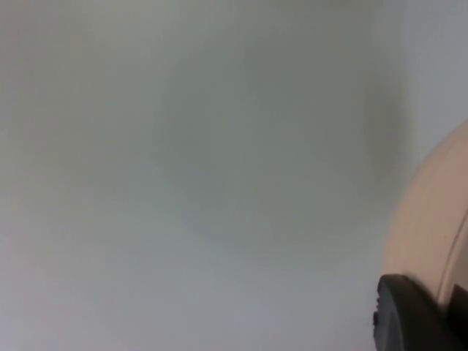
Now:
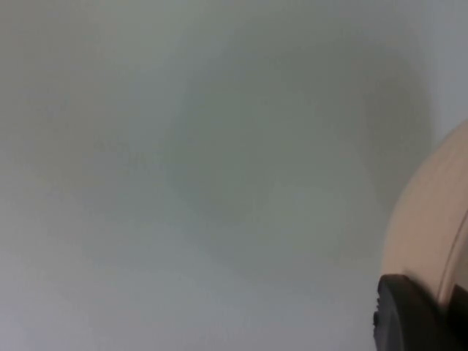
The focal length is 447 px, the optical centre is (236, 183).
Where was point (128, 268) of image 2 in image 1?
[119, 293]
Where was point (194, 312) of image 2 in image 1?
[178, 339]
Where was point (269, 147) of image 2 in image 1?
[260, 189]
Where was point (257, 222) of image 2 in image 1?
[243, 258]
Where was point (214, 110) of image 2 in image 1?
[212, 152]
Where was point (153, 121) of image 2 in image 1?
[155, 159]
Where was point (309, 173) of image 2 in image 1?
[295, 216]
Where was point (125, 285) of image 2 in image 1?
[115, 309]
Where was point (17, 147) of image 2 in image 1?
[28, 174]
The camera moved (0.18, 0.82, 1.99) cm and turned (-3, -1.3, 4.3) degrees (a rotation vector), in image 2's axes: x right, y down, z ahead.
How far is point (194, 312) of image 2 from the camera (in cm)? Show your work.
In image 1: (178, 339)
Lens distortion: small
With the camera's turn undone = (178, 339) rotated by (3, 1.3, -4.3) degrees = (200, 316)
Shift in x = 200 - 194 = 6 px, too small to triangulate
Estimated depth: about 24.6 cm
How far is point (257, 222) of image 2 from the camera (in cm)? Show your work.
In image 1: (243, 258)
Lens distortion: small
With the camera's turn undone = (243, 258) rotated by (3, 1.3, -4.3) degrees = (258, 233)
Shift in y = 233 - 222 = 11 px
Pixels from centre = 233 - 183 = 50 px
Depth = (focal length * move down - pixels from centre * move ahead) / shift = (447 * 0.82 - 50 * 1.99) / 11 = (366.54 - 99.5) / 11 = 267.04 / 11 = 24.3 cm
